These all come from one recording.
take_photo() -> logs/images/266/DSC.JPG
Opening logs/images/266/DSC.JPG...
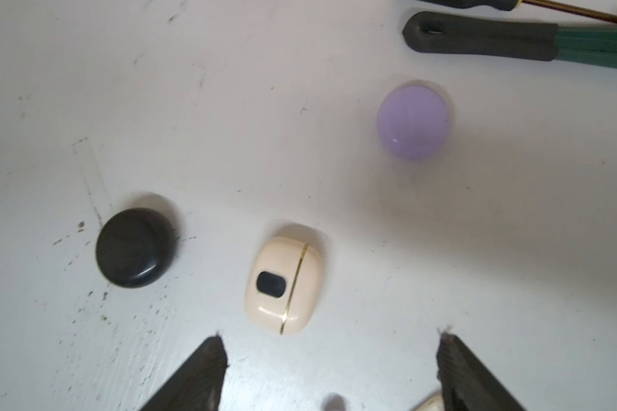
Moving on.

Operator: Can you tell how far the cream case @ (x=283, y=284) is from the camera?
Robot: 186 mm.
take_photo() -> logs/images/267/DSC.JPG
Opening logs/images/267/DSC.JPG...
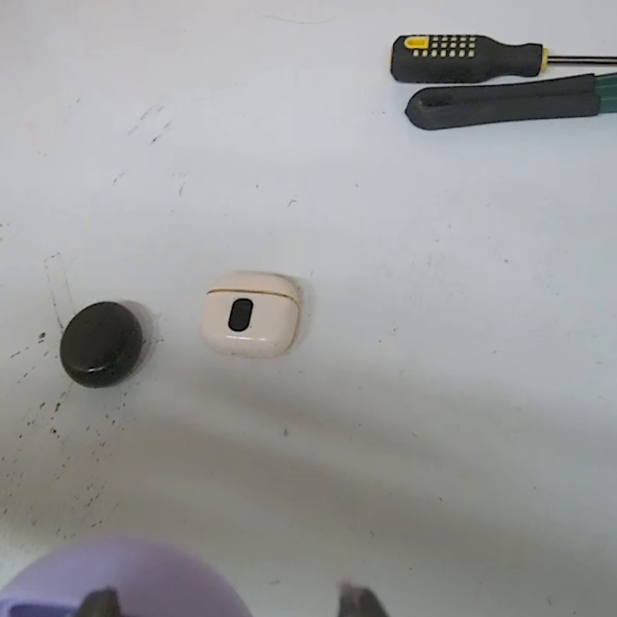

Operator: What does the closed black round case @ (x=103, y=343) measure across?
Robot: 49 mm or so.
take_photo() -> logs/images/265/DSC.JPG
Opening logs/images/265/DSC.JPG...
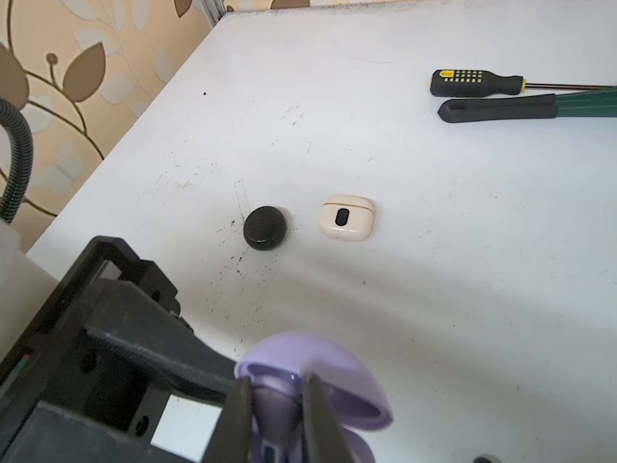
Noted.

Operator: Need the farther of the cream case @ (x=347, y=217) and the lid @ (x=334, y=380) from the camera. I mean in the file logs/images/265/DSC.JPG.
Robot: The more distant is the cream case.
